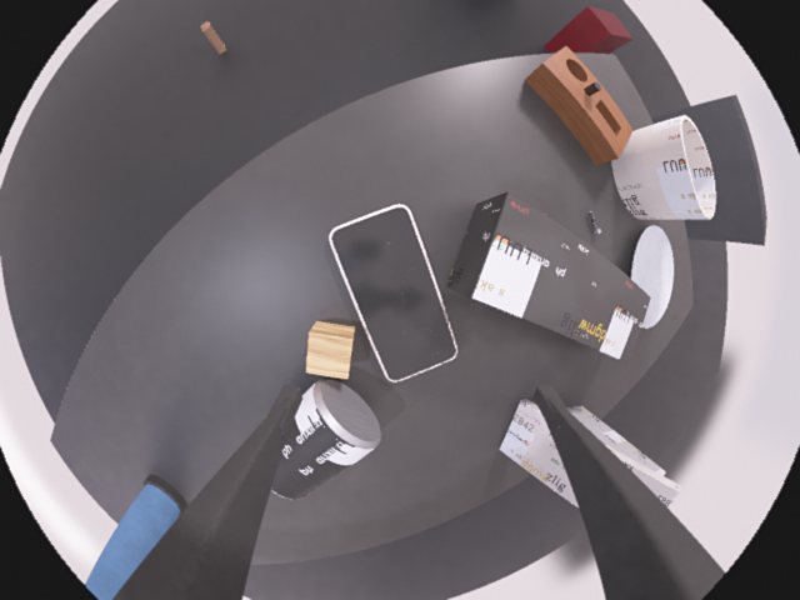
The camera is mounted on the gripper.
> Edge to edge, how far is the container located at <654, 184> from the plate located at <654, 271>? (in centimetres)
Approx. 0.9 cm.
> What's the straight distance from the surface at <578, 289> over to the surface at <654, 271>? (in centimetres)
Approx. 25.5 cm.
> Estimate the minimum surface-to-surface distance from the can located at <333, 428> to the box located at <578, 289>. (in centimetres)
Approx. 12.9 cm.
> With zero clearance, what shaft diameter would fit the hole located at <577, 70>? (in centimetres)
Approx. 3.4 cm.
